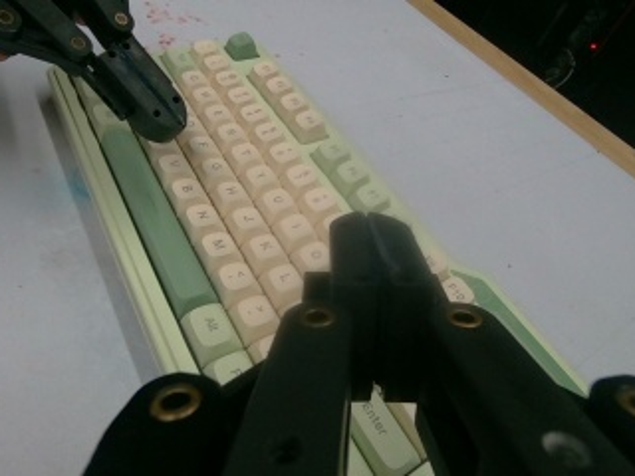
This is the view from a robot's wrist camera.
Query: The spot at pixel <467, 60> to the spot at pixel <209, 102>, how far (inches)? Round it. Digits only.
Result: 12
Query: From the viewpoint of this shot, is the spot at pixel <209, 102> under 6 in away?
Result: no
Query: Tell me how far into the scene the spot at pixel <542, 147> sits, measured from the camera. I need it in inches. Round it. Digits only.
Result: 15
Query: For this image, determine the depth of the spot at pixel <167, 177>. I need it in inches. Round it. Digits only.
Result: 9
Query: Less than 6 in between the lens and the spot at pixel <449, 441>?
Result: yes
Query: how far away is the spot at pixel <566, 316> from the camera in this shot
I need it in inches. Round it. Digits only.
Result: 10
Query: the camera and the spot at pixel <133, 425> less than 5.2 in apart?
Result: yes
